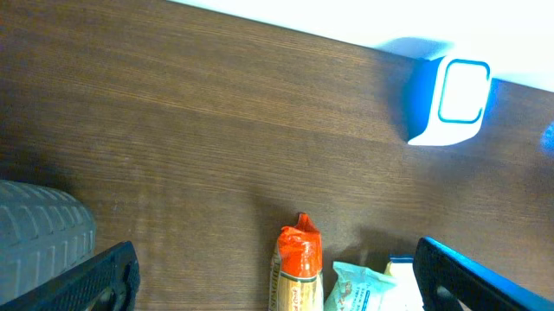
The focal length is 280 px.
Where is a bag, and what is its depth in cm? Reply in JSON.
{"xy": [297, 262], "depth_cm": 33.2}
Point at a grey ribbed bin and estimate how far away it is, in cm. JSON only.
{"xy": [47, 221], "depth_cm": 23.2}
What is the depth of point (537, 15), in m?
0.35
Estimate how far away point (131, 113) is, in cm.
36.6
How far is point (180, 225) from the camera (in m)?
0.36
